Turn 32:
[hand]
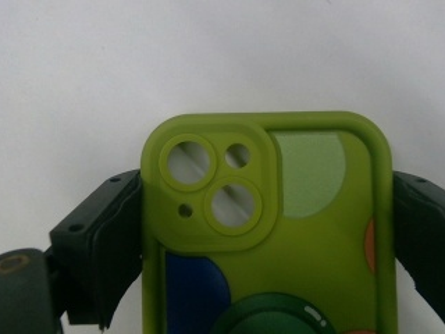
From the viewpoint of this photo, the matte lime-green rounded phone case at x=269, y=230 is eight centimetres away.
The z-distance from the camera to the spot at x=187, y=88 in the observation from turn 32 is eleven centimetres.
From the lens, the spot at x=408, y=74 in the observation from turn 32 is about eleven centimetres away.
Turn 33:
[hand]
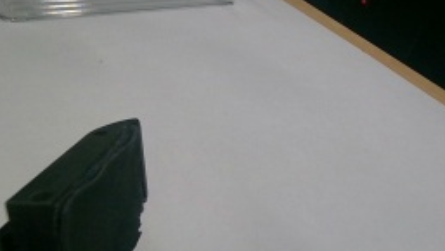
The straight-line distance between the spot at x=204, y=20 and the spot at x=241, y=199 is twenty-four centimetres.
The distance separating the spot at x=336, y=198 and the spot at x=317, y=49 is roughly twenty-two centimetres.
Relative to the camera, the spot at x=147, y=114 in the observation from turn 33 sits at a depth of twenty-seven centimetres.
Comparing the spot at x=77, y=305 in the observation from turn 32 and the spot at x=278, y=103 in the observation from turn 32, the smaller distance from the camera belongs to the spot at x=77, y=305 in the observation from turn 32.
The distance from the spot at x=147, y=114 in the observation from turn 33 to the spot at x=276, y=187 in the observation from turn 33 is ten centimetres.
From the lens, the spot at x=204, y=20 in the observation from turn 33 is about forty centimetres away.
